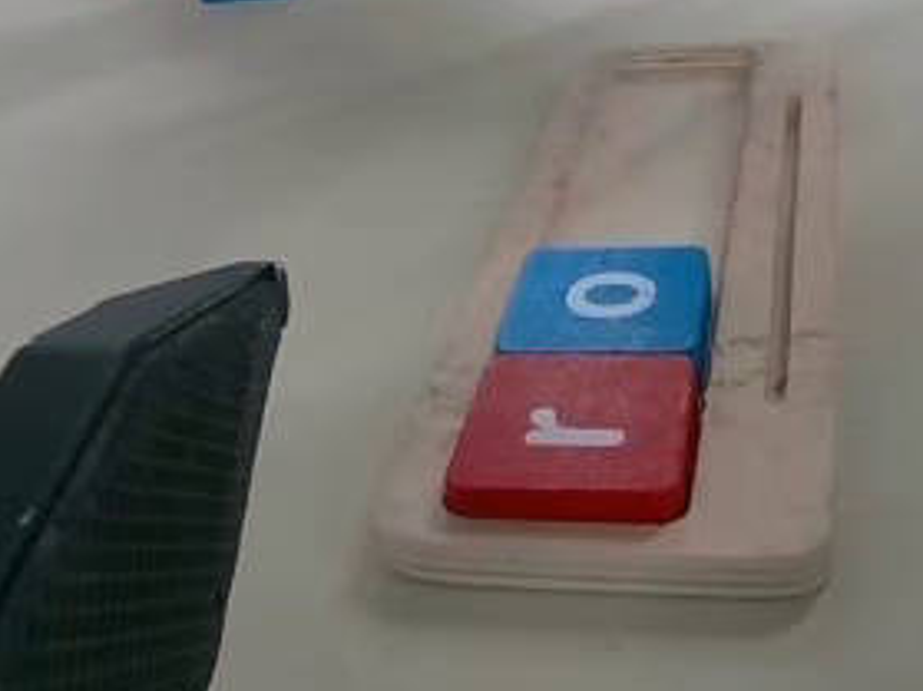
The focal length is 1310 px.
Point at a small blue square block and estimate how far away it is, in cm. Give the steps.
Location: (643, 295)
Endpoints: (515, 293), (713, 310)
Size in the image = √((713 - 515)² + (310 - 293)²) = 199 px
True size ≈ 3.1 cm
Distance = focal length × true size / size in the image = 1310 × 3.1 / 199 = 20.4 cm
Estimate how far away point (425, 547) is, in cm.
16.3
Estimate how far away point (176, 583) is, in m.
0.077
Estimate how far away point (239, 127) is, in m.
0.310
